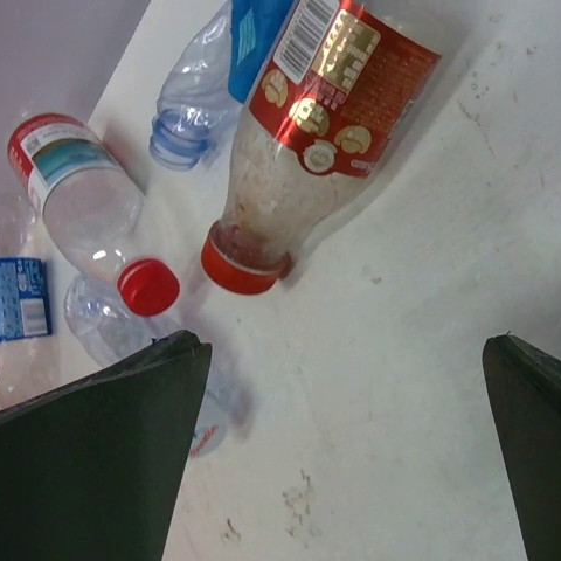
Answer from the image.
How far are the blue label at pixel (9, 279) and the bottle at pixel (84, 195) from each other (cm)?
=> Best guess: 20.1 centimetres.
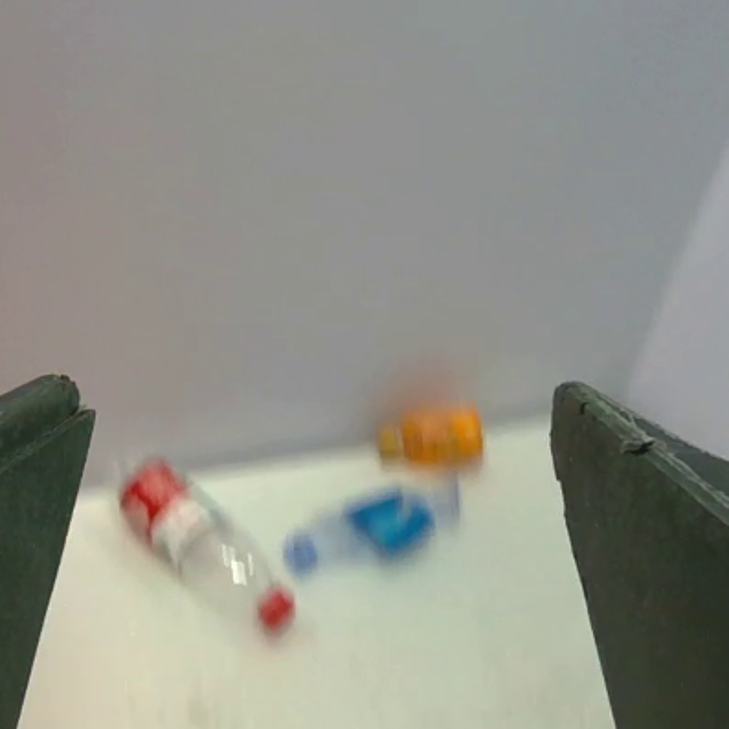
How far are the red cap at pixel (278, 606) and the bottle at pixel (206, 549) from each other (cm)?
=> Best guess: 8.4 centimetres.
